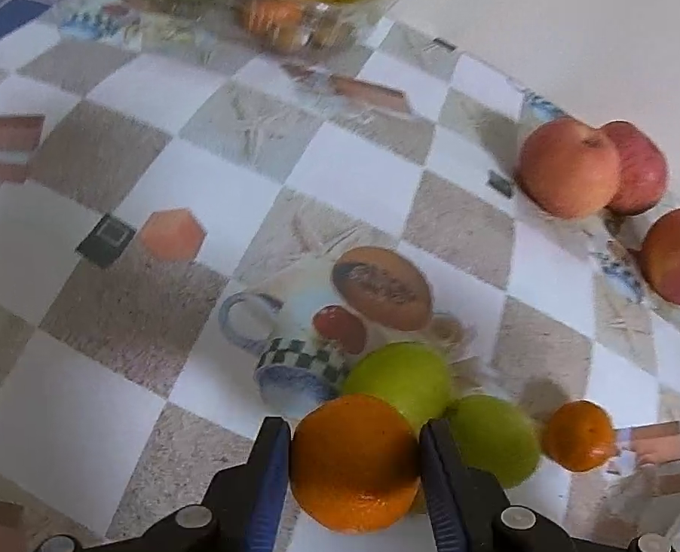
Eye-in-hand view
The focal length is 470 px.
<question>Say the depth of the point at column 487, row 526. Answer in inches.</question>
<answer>2.7</answer>
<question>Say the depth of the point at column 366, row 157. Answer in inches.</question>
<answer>10.5</answer>
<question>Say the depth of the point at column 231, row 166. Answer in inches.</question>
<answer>9.2</answer>
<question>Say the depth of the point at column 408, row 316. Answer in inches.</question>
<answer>8.8</answer>
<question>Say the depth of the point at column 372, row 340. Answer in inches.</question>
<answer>8.4</answer>
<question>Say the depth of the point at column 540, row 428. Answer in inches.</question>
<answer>8.5</answer>
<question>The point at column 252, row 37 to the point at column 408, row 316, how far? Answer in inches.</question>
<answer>9.1</answer>
